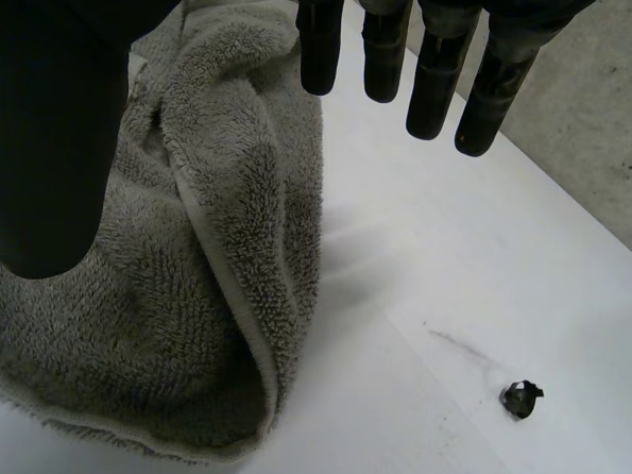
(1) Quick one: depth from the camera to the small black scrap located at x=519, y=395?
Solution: I'd say 22.9 cm.
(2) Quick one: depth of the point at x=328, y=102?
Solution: I'd say 38.3 cm.
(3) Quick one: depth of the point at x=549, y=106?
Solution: I'd say 63.6 cm.
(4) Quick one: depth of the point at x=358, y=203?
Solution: I'd say 29.3 cm.
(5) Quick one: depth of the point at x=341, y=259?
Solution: I'd say 24.3 cm.
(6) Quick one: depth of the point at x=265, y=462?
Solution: I'd say 15.0 cm.
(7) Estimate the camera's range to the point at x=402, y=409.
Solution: The depth is 19.3 cm.
